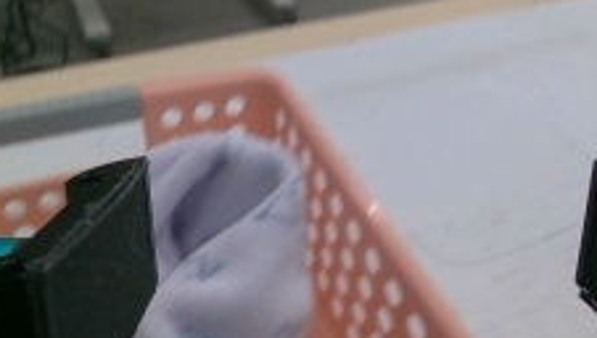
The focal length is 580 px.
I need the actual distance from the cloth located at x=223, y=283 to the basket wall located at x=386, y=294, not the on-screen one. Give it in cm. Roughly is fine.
Best guess: 7 centimeters.
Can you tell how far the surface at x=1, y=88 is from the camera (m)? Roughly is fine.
0.41 meters from the camera.
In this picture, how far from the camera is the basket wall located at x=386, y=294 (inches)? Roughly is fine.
8 inches or so.
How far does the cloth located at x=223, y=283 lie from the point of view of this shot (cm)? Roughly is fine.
Its depth is about 18 centimeters.
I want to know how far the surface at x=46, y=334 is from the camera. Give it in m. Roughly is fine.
Looks like 0.07 meters.
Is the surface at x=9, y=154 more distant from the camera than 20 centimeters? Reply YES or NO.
YES
